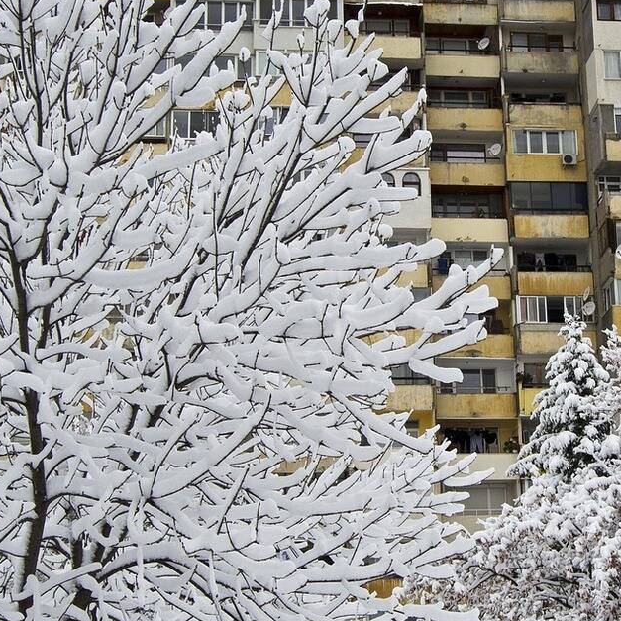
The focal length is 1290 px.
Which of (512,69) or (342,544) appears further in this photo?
(512,69)

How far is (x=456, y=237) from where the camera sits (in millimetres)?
48980

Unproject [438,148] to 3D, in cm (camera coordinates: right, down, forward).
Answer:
(510, -650, 5127)

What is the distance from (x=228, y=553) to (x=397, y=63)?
4487 cm

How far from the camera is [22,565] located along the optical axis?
7597 mm

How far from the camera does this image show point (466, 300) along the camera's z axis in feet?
25.5

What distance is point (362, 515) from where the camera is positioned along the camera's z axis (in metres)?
8.17

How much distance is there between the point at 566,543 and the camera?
2549 centimetres

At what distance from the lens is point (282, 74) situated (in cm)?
807

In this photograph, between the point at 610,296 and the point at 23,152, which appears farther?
the point at 610,296

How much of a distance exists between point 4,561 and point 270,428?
6.31 feet

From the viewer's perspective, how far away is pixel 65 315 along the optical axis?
25.8ft

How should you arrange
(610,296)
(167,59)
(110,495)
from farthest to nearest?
1. (610,296)
2. (167,59)
3. (110,495)

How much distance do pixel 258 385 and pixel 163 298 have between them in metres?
0.98

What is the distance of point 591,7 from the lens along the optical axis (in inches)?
1945

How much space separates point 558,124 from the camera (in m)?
50.1

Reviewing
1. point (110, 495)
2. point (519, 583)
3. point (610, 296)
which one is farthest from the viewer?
point (610, 296)

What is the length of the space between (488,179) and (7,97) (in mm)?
43431

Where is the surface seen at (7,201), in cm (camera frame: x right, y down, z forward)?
(-165, -60, 722)

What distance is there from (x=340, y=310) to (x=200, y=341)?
876mm

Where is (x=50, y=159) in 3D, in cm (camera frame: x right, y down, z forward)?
(-130, -75, 659)

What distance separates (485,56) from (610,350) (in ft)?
79.9

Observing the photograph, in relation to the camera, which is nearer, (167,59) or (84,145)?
(84,145)
